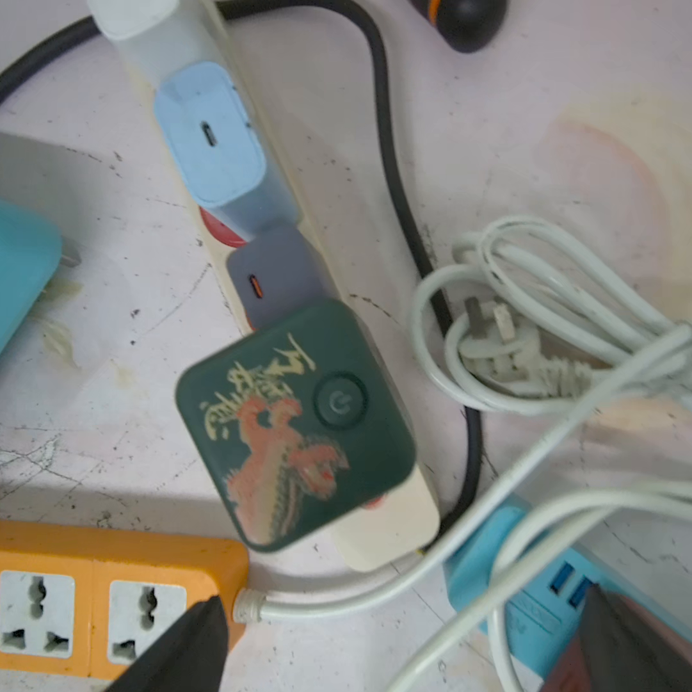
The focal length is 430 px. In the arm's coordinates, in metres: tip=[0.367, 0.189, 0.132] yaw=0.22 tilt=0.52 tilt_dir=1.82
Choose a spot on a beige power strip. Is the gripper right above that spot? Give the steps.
Beige power strip: pixel (386, 529)
Going straight down, the gripper lands at: (406, 516)
Offset right in the picture ≈ -0.008 m
Offset up in the picture ≈ -0.005 m
Picture right, in the arm's axes = (cos(yaw), sin(yaw)) = (cos(0.22), sin(0.22)) = (0.976, 0.218)
Picture up, in the arm's axes = (-sin(yaw), cos(yaw)) = (-0.218, 0.976)
Move = offset right × picture right + offset up × picture up = -0.008 × (0.976, 0.218) + (-0.005) × (-0.218, 0.976) = (-0.007, -0.007) m
Target = tip + move = (0.367, 0.189) + (-0.007, -0.007) = (0.360, 0.182) m
Length of the move = √((-0.007)² + (-0.007)²) = 0.010 m
Lined up (within 0.02 m)? 0.010 < 0.02, so yes
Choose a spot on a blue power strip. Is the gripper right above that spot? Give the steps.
Blue power strip: pixel (544, 609)
Going straight down, the gripper lands at: (406, 516)
Offset right in the picture ≈ 0.058 m
Offset up in the picture ≈ -0.034 m
Picture right, in the arm's axes = (cos(yaw), sin(yaw)) = (cos(0.22), sin(0.22)) = (0.976, 0.218)
Picture up, in the arm's axes = (-sin(yaw), cos(yaw)) = (-0.218, 0.976)
Move = offset right × picture right + offset up × picture up = 0.058 × (0.976, 0.218) + (-0.034) × (-0.218, 0.976) = (0.064, -0.021) m
Target = tip + move = (0.367, 0.189) + (0.064, -0.021) = (0.431, 0.168) m
Length of the move = √(0.064² + (-0.021)²) = 0.067 m
Lined up (within 0.02 m)? 0.067 ≥ 0.02, so no
